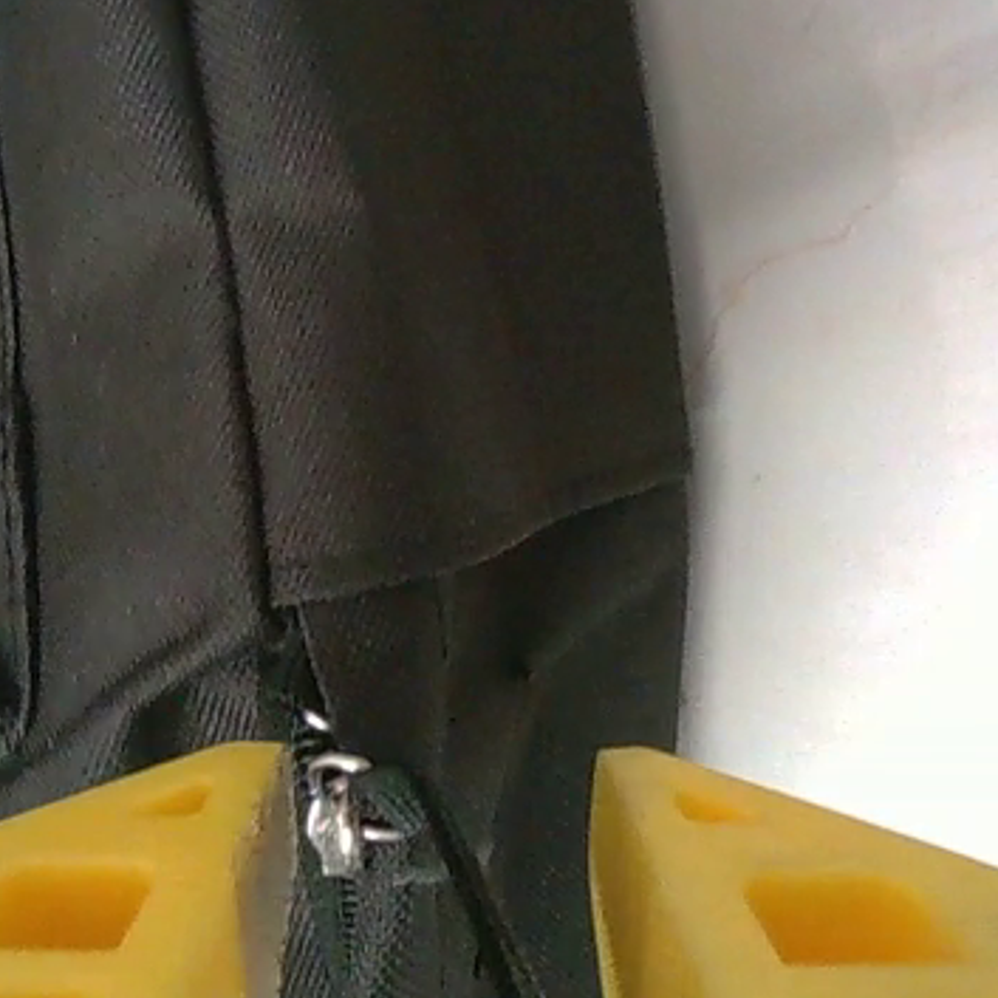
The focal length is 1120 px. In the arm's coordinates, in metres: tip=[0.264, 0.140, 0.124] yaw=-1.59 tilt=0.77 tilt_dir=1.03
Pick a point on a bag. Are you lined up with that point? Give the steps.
Bag: pixel (97, 233)
Where the gripper would land, going straight down: (893, 552)
Offset right in the image ≈ -0.054 m
Offset up in the image ≈ 0.048 m
Image right, in the arm's axes = (cos(yaw), sin(yaw)) = (cos(-1.59), sin(-1.59)) = (-0.019, -1.000)
Image up, in the arm's axes = (-sin(yaw), cos(yaw)) = (1.000, -0.019)
Move = offset right · image right + offset up · image up = -0.054 · (-0.019, -1.000) + 0.048 · (1.000, -0.019) = (0.049, 0.053) m
Target = tip + move = (0.264, 0.140) + (0.049, 0.053) = (0.313, 0.193) m
Distance to move = √(0.049² + 0.053²) = 0.072 m
Lined up (within 0.02 m)? 0.072 ≥ 0.02, so no
